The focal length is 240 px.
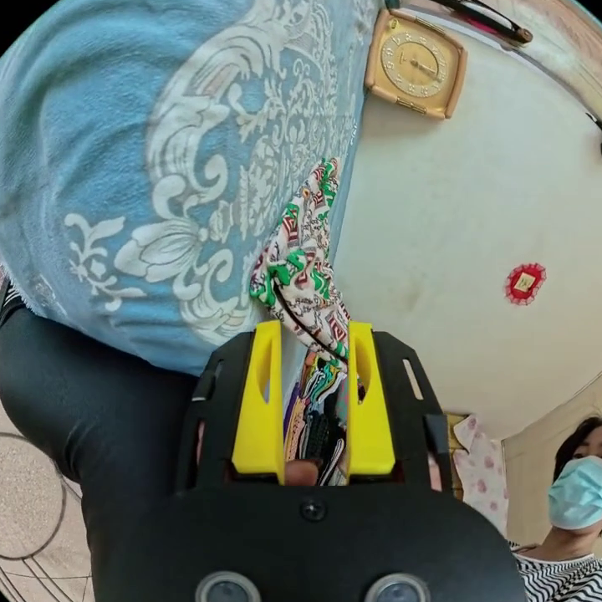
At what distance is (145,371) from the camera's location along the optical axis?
0.591ft

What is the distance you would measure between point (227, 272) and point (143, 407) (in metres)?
0.136

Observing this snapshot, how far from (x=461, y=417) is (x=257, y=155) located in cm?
316.0

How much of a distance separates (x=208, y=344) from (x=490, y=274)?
65.07 inches

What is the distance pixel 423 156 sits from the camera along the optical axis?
95.9cm

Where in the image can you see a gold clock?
[415, 64]

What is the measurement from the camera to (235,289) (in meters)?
0.180

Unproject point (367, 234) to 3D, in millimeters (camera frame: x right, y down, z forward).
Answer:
(381, -393, 1315)

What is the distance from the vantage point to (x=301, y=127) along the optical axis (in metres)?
0.259

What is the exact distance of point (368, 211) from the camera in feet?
4.025

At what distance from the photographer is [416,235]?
1229 mm

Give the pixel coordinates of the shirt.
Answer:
[302,258]

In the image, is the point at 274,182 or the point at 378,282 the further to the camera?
the point at 378,282

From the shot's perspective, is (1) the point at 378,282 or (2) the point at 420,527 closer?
(2) the point at 420,527

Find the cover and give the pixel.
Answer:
[160,91]

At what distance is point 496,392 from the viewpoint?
5.978 ft

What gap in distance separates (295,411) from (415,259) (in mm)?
1098

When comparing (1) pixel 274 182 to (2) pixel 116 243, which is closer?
(2) pixel 116 243

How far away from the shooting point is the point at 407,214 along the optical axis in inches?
46.07

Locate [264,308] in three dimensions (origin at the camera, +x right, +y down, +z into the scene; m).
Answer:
(-0.038, 0.007, 0.244)
